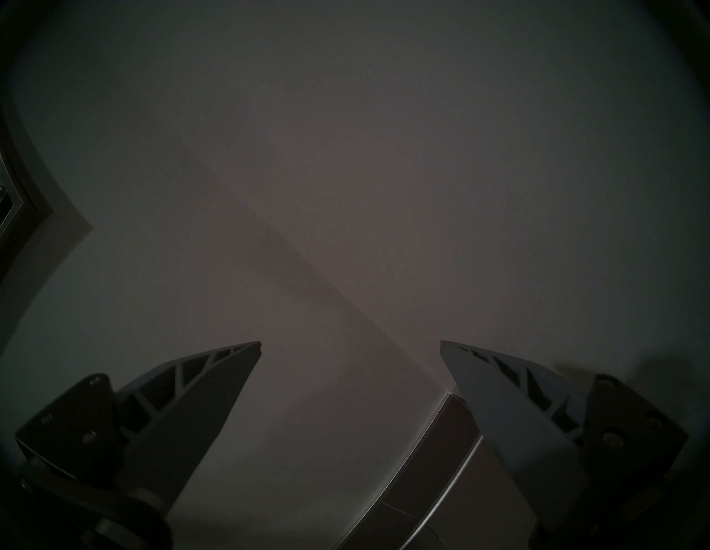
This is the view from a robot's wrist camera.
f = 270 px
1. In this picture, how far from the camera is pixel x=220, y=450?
42.7 centimetres.
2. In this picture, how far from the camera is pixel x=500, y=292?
21.3 centimetres.
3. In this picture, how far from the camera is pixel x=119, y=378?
37.8 centimetres.
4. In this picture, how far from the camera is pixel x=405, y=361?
57.0 centimetres.
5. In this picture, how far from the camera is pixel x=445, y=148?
14.7 centimetres.
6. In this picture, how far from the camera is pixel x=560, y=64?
7.8 centimetres.
